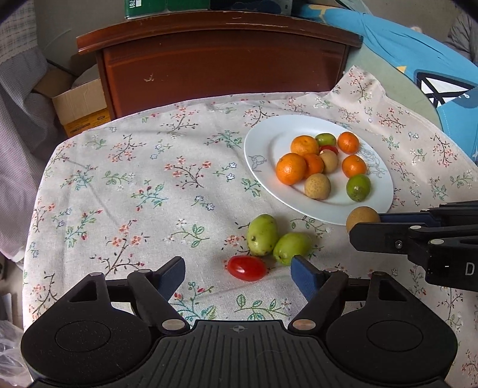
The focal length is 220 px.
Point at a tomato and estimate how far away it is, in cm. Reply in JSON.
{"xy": [247, 267], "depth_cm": 16.8}
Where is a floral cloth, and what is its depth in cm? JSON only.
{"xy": [125, 185], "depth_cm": 23.0}
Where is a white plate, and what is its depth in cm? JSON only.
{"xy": [263, 143], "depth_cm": 27.3}
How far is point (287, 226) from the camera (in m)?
0.210
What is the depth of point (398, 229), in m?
0.101
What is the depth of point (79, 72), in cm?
45.8
